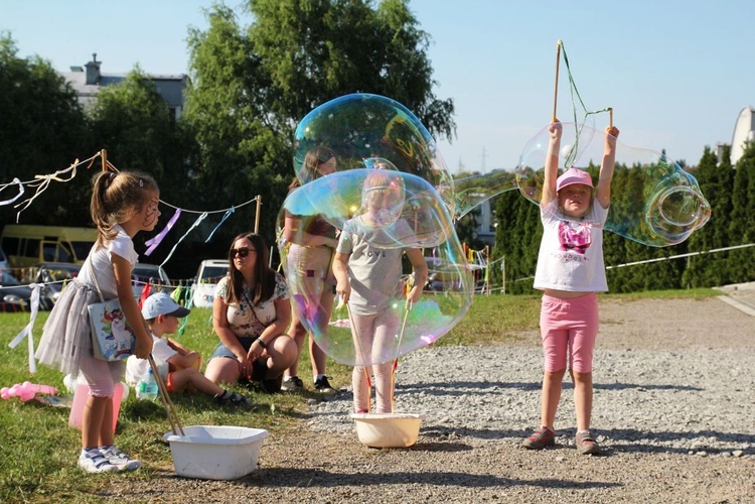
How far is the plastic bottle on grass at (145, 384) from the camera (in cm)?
567.6
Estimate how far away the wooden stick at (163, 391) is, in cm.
434.2
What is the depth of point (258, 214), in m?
7.87
